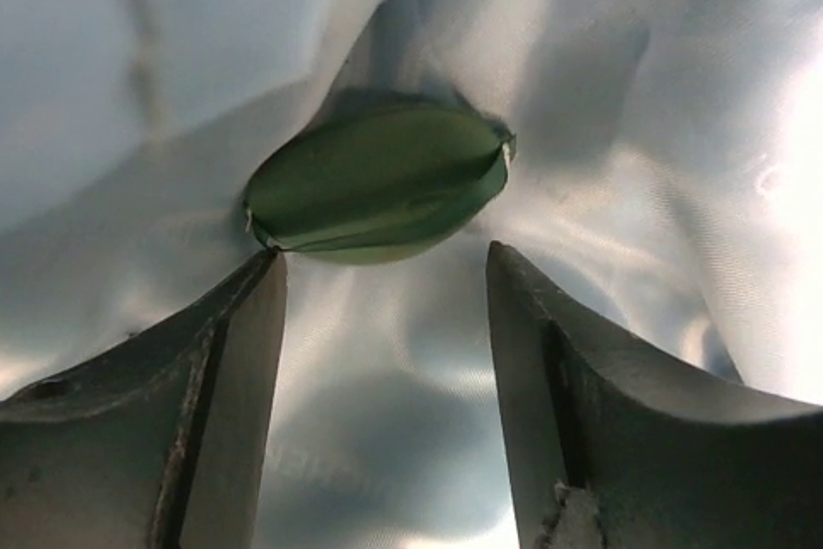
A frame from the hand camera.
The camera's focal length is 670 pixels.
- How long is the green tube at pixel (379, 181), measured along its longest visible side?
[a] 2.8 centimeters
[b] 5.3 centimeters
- [b]
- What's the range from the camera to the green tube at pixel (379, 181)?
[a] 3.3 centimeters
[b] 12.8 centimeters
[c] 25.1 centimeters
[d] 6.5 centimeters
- [b]
